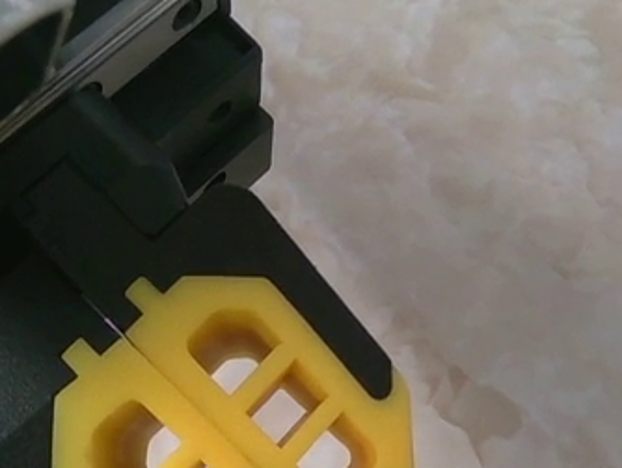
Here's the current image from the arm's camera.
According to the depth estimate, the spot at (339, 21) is 452 mm from the camera.
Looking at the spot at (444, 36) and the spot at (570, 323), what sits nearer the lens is the spot at (570, 323).
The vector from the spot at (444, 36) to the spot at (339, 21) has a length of 64 mm.
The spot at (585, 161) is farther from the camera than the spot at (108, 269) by 259 mm.
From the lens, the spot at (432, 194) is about 363 mm away.
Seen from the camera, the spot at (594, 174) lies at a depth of 352 mm.
